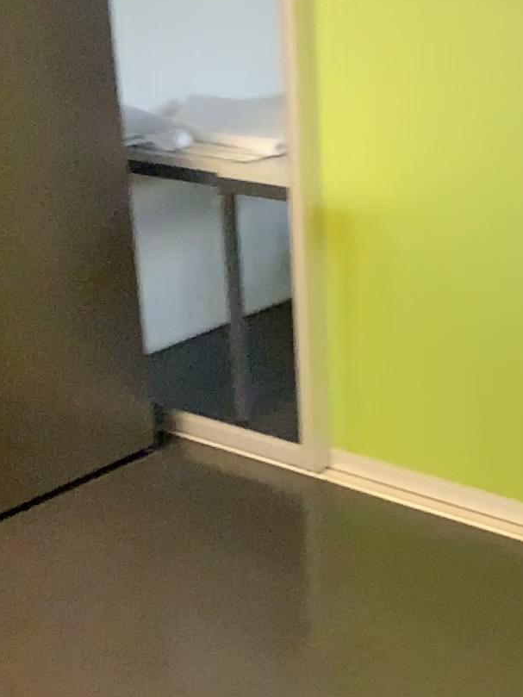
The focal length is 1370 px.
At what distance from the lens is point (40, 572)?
3.12 m

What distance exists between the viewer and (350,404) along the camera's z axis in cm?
342

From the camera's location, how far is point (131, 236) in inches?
147

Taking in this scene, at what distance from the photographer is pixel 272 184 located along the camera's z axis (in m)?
3.56

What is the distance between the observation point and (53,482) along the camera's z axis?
11.6 feet

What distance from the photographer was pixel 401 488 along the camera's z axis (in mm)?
3361

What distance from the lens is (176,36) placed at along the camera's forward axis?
14.8 feet

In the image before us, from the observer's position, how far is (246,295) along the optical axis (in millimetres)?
3821

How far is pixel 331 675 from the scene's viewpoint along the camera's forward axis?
8.66 feet
